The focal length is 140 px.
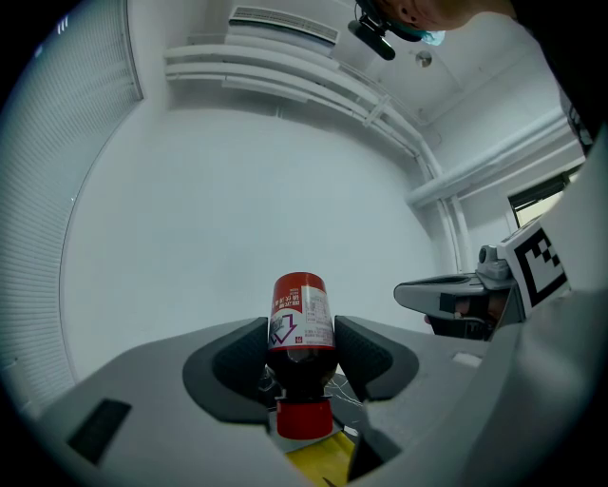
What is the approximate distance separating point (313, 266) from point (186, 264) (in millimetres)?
712

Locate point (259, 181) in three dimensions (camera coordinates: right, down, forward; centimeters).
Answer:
(-27.9, -41.7, 87.8)

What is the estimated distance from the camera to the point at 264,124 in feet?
3.340

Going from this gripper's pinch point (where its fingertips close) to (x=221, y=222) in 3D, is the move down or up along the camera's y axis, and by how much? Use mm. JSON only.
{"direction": "up", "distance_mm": 180}

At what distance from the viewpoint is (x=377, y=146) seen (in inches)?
61.34

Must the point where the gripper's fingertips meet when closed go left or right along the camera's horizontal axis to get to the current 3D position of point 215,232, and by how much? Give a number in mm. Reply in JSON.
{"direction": "left", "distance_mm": 482}

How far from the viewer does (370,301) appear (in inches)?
38.13

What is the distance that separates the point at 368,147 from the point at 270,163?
128.9 cm

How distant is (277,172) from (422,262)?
1.710 meters

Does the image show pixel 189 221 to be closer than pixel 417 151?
Yes

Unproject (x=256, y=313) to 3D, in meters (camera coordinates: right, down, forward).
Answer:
(-0.242, 0.358, 0.690)

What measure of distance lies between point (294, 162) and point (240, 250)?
770 mm

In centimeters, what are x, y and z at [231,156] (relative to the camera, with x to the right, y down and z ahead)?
(-49.2, -61.2, 84.6)

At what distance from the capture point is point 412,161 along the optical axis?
1.576 m

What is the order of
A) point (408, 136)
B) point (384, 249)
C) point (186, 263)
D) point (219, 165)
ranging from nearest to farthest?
1. point (186, 263)
2. point (219, 165)
3. point (384, 249)
4. point (408, 136)

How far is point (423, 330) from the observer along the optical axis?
1.145m

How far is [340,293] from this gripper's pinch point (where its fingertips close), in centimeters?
86.5

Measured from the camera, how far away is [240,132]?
3.015ft

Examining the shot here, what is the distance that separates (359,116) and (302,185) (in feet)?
3.552

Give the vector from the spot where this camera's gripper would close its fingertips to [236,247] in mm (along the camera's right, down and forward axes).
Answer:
(-366, -37, 626)

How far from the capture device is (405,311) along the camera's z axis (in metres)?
1.084

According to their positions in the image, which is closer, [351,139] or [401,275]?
[401,275]

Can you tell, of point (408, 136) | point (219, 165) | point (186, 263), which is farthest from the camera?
point (408, 136)

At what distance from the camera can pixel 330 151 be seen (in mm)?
1189

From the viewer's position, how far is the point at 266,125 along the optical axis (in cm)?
102.0

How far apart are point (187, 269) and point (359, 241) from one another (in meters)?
1.121

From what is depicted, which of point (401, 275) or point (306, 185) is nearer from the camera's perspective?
point (306, 185)
